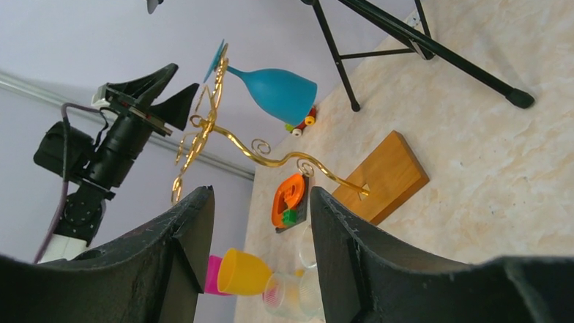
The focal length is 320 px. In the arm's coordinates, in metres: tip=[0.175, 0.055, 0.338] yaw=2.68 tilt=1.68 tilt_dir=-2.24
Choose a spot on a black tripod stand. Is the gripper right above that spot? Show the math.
Black tripod stand: pixel (419, 42)
Spot straight below the gripper: right of the picture
Error right in the picture ~ 0.077 m (as if seen from straight overhead; perspective puts the point's pixel left of the landing spot)
Error up in the picture ~ 0.305 m
Picture right, in the arm's axes = (cos(yaw), sin(yaw)) = (cos(2.68), sin(2.68)) = (-0.895, 0.445)
Picture up, in the arm's axes = (-sin(yaw), cos(yaw)) = (-0.445, -0.895)
Move = error right * picture right + error up * picture up = 0.077 * (-0.895, 0.445) + 0.305 * (-0.445, -0.895) = (-0.205, -0.239) m
Goal = tip + move = (0.175, 0.055) + (-0.205, -0.239) = (-0.030, -0.184) m
Distance to move = sqrt((-0.205)**2 + (-0.239)**2) = 0.315 m
Lined up (within 0.02 m)? 0.315 >= 0.02, so no
